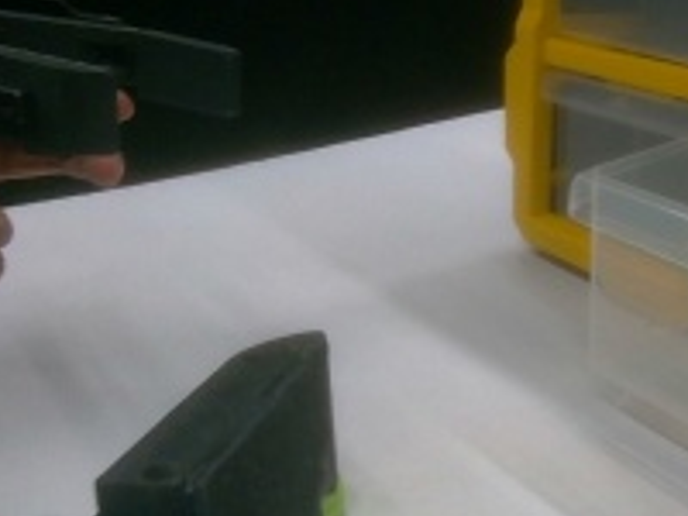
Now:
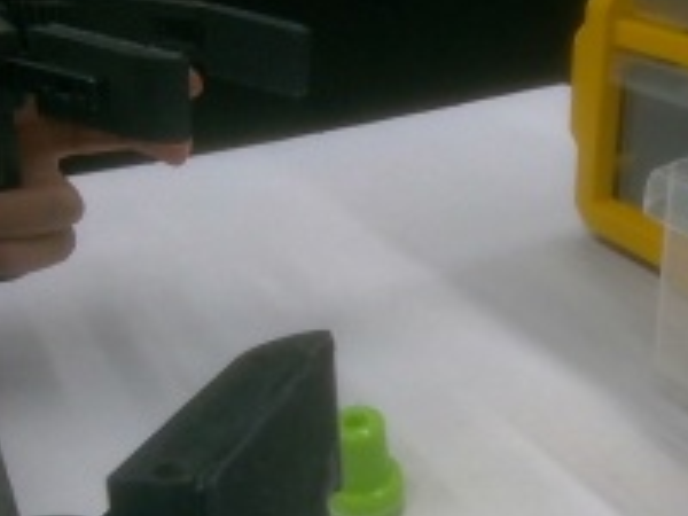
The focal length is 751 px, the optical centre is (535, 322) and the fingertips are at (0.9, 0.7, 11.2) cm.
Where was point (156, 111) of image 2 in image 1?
[85, 120]
